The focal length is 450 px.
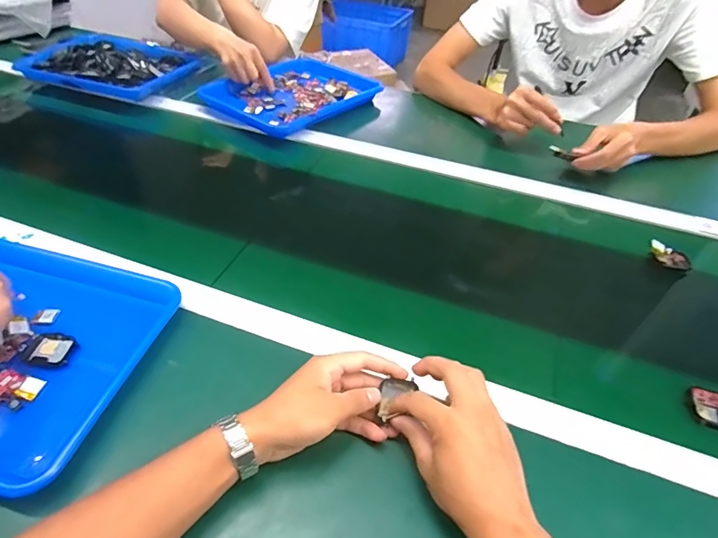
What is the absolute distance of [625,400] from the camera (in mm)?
481

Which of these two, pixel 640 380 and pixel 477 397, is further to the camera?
pixel 640 380

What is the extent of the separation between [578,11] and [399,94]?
352 millimetres

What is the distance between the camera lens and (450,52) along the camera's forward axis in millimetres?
973

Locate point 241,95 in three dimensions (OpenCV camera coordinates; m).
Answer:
(-0.246, -0.357, 0.931)

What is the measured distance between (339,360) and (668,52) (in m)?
0.906

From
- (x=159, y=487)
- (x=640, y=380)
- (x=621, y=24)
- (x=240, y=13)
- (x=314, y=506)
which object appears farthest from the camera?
(x=240, y=13)

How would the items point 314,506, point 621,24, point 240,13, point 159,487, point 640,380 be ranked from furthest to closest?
1. point 240,13
2. point 621,24
3. point 640,380
4. point 314,506
5. point 159,487

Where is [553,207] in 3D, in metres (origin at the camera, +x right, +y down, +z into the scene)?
(0.388, -0.120, 0.938)

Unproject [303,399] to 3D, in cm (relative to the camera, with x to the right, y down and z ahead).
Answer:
(-4.7, 10.9, 36.2)

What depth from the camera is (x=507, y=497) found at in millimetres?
321

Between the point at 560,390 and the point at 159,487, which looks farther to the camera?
the point at 560,390

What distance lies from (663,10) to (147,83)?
94.9 cm

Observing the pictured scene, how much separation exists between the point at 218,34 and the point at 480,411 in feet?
2.875

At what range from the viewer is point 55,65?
35.28 inches

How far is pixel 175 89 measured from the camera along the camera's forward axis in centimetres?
93.3

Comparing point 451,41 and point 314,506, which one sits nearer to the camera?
point 314,506

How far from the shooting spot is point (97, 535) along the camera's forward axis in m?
0.283

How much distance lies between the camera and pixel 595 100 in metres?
0.994

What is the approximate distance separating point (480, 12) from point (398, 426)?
882 millimetres

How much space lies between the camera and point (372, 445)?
0.407 metres

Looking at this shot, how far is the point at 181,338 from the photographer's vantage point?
47.5cm

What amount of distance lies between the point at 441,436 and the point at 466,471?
0.029 meters
